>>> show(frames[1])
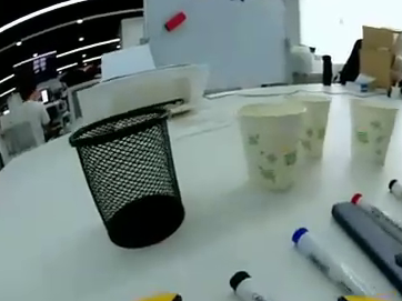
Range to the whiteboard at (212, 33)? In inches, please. Around 43.7 inches
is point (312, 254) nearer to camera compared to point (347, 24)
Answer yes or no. Yes
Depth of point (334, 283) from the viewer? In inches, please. Around 4.4 inches
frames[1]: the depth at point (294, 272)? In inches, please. Around 5.1 inches
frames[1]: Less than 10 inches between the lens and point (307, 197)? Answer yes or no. Yes
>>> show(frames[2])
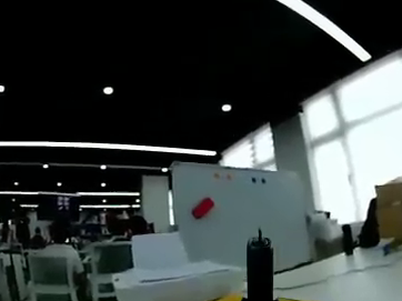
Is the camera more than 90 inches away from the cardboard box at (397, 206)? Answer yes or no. No
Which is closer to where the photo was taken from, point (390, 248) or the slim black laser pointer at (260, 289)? The slim black laser pointer at (260, 289)
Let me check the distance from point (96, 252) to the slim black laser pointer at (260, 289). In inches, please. Around 87.7 inches
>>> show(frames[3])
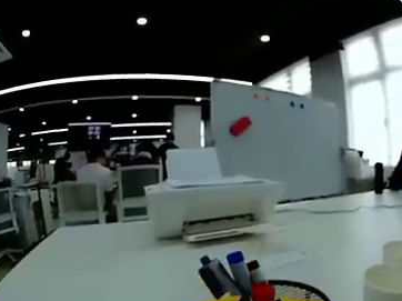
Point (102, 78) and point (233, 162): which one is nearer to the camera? Point (233, 162)
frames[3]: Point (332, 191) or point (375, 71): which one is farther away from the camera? Point (375, 71)
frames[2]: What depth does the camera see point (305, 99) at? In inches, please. Around 119.5 inches
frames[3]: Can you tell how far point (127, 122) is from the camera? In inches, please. Around 211.5 inches
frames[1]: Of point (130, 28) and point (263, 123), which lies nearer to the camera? Point (263, 123)
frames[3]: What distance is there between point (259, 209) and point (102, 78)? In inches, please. Around 153.1 inches
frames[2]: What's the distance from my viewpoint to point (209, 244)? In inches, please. Around 41.6 inches
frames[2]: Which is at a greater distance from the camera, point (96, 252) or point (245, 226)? Point (96, 252)
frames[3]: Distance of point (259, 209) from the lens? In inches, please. Around 29.6 inches
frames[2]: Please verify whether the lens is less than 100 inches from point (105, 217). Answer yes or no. No
